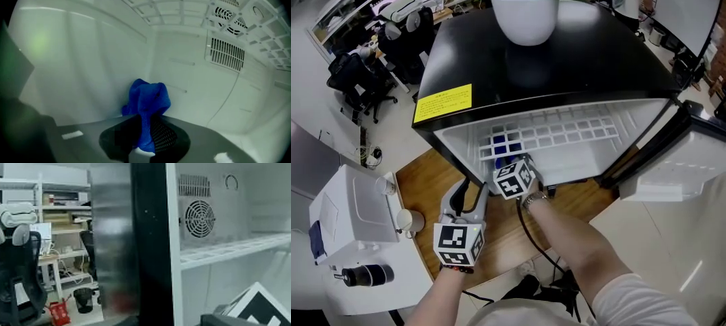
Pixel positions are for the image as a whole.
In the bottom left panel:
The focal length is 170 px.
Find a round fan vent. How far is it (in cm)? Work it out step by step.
Position in the image: (197, 217)
Edges: (199, 201), (199, 238)
Size in the image = 238 - 201 = 37 px
Physical size: about 8.2 cm
Distance from the camera = focal length * physical size / size in the image = 170 * 8.2 / 37 = 37.7 cm
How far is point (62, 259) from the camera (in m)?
3.10
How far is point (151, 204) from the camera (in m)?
0.09
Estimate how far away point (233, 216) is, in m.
0.42
